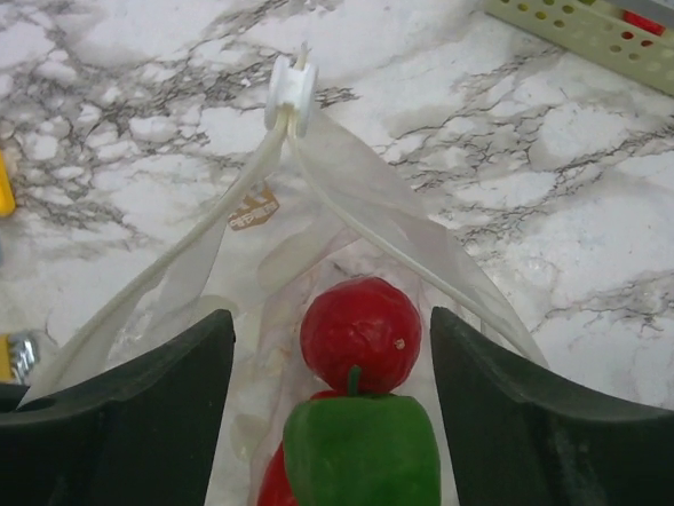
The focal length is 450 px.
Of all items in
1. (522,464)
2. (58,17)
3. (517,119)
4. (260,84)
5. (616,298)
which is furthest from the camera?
(58,17)

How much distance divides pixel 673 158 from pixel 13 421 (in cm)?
40.9

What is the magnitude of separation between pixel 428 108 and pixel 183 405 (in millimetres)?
306

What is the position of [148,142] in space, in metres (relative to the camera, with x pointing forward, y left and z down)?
(0.363, 0.151, -0.088)

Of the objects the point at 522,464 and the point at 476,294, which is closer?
the point at 522,464

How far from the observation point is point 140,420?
83 millimetres

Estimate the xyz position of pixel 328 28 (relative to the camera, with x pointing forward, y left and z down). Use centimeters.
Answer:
(36.8, 0.6, -18.3)

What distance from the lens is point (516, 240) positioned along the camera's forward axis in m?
0.326

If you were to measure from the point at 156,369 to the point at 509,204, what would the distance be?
0.968 ft

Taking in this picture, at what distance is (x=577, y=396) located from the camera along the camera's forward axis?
7.4 centimetres

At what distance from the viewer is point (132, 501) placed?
79mm

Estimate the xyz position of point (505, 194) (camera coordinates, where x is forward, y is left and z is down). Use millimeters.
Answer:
(333, -126, -44)

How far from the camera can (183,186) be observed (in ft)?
1.161

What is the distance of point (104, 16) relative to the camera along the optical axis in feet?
1.268

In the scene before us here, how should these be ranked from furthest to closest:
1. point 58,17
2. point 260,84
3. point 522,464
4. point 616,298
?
1. point 58,17
2. point 260,84
3. point 616,298
4. point 522,464

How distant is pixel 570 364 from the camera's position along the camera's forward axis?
308mm

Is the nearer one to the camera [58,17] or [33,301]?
[33,301]

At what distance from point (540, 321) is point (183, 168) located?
29.2 cm

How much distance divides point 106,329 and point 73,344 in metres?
0.026

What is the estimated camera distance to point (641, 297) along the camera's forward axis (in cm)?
31.2

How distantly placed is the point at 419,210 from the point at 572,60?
0.564 feet

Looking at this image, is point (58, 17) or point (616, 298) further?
point (58, 17)

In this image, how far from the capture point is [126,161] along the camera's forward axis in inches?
14.22
